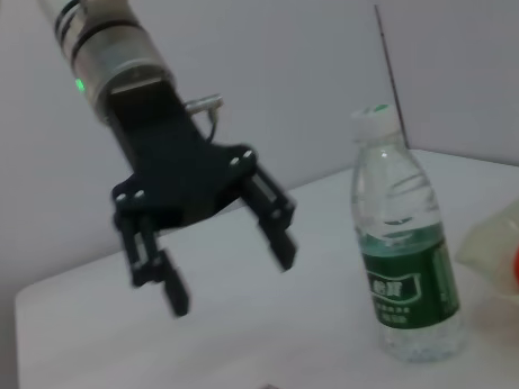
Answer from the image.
- How long is the bottle at x=403, y=241 in actual size? No need to be exact.
- 18 cm
- Is the bottle at x=403, y=241's width under 4 cm? (yes/no)
- No
- what depth is the bottle at x=403, y=241 at
No need to be exact.
- 45 cm
